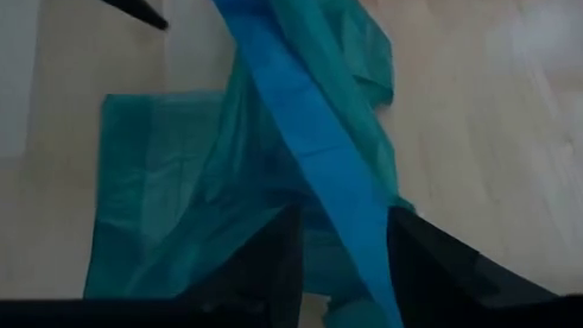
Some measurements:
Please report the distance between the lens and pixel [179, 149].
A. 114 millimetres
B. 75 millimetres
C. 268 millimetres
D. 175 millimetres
C. 268 millimetres
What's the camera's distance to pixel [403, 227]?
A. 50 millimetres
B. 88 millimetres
B. 88 millimetres
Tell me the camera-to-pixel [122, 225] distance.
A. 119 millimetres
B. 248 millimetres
B. 248 millimetres
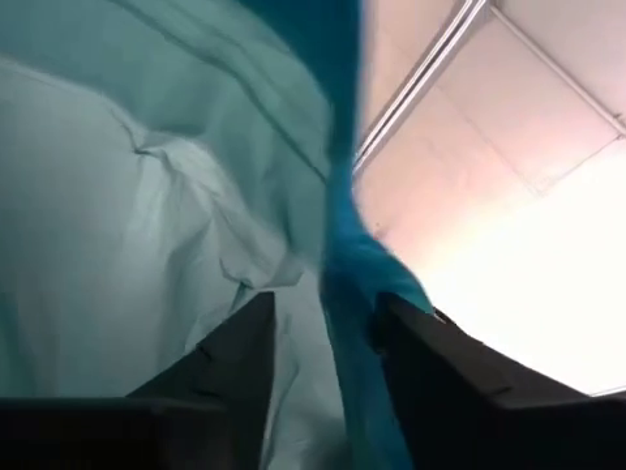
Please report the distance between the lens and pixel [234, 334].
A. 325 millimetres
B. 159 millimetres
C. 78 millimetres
C. 78 millimetres
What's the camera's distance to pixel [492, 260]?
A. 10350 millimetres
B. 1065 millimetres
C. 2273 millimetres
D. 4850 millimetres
C. 2273 millimetres
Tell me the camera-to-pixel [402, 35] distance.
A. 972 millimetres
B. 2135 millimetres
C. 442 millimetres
B. 2135 millimetres
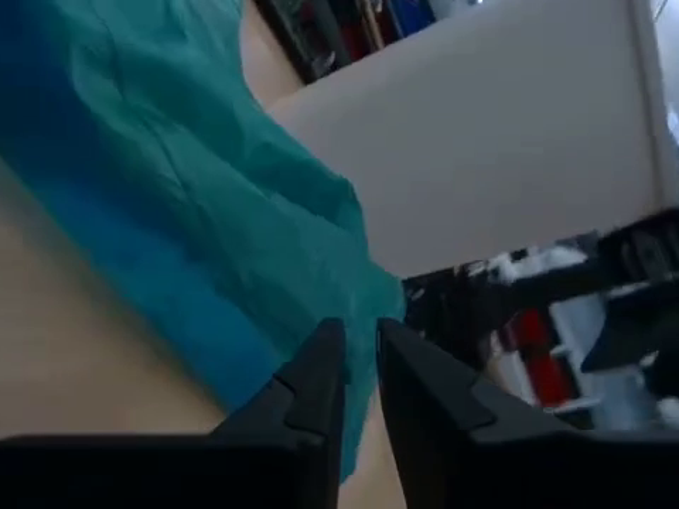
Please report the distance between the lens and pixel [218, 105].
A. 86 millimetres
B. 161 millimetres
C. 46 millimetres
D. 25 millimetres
B. 161 millimetres
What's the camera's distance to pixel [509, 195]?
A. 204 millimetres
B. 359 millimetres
B. 359 millimetres
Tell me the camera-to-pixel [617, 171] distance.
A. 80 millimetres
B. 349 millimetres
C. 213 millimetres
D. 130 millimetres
B. 349 millimetres
